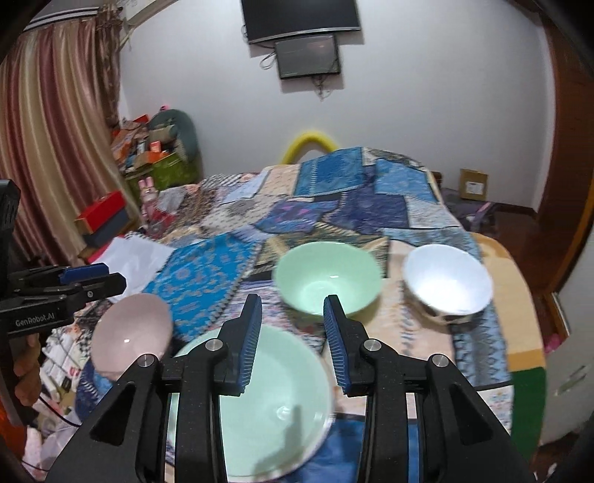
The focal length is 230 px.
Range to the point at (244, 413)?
Around 7.7 in.
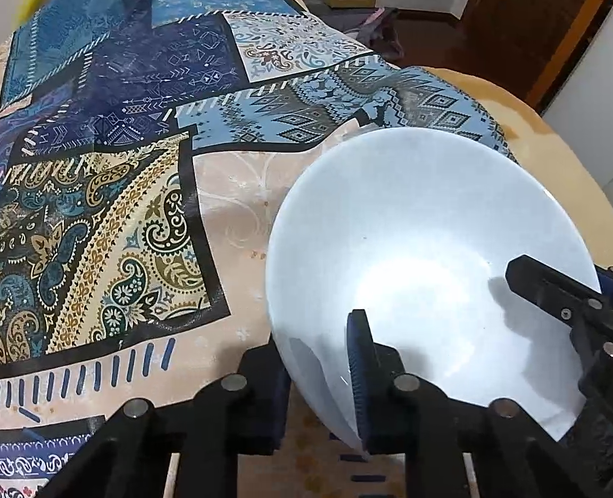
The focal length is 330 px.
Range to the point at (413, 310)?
Around 5.8 in.
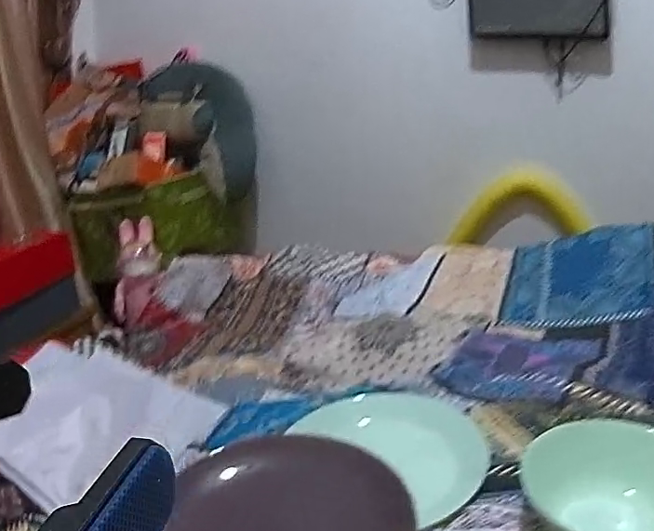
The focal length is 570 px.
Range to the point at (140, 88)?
Around 75.9 in.
